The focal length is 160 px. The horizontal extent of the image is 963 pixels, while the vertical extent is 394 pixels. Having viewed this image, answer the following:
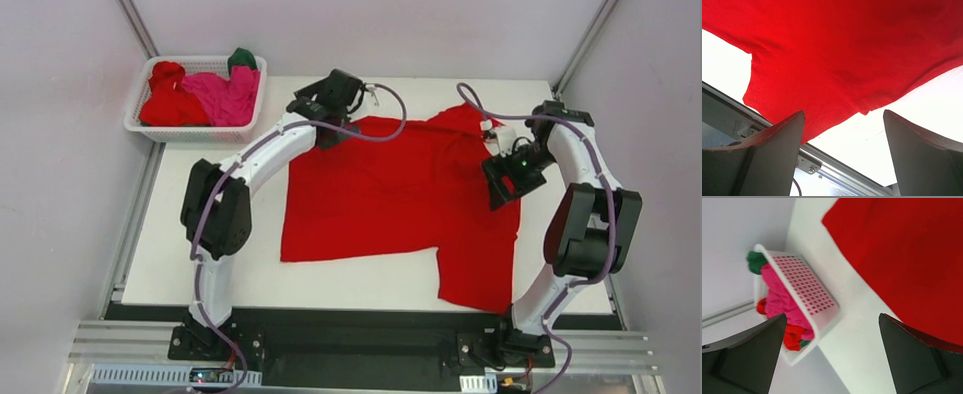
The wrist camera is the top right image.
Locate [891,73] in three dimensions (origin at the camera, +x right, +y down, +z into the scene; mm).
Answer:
(75, -35, 203)

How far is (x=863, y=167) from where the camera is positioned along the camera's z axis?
1.218 ft

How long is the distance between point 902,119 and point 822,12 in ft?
0.49

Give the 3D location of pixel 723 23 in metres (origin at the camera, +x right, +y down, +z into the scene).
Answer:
(-0.156, -0.110, 0.225)

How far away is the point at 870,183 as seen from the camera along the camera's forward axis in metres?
0.43

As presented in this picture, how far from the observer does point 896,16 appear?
165 millimetres

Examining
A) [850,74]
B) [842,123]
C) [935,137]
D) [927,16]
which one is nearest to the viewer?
[935,137]

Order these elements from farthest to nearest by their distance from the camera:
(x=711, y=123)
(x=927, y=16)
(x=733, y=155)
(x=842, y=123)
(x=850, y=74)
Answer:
(x=711, y=123) → (x=842, y=123) → (x=850, y=74) → (x=927, y=16) → (x=733, y=155)

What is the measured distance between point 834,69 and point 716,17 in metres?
0.18

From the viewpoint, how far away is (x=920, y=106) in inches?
8.94

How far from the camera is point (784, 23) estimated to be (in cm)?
20.4

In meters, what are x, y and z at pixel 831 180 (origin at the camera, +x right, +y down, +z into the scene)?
(-0.003, 0.226, 0.444)

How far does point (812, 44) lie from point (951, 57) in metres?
0.16

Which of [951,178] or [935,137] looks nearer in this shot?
[951,178]

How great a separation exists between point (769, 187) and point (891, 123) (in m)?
0.10

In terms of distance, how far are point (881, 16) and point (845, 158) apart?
0.30 meters

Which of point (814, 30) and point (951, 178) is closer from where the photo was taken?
point (951, 178)

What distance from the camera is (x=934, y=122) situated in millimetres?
235

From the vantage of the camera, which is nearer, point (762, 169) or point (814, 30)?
point (762, 169)

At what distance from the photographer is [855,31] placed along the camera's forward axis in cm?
18.7

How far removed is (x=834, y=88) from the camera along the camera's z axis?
9.57 inches

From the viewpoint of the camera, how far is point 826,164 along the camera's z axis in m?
0.41

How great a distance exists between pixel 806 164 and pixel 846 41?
0.34 meters
